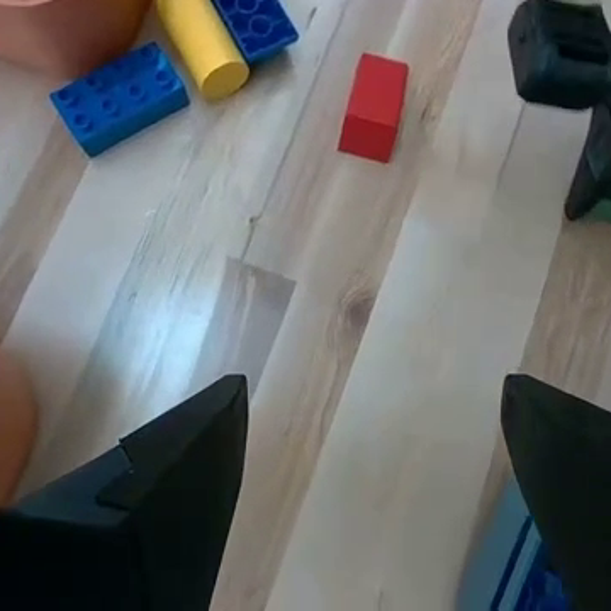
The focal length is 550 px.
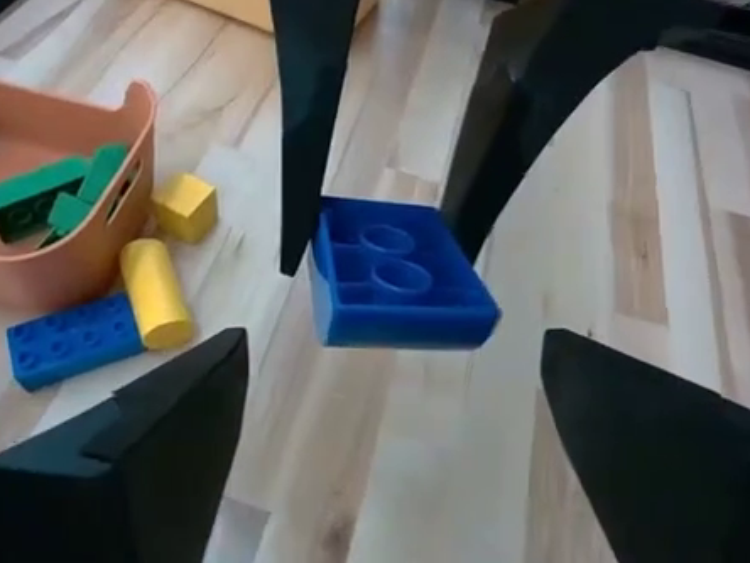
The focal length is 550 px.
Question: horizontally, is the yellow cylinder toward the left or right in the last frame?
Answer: left

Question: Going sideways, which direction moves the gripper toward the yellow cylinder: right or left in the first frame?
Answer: left

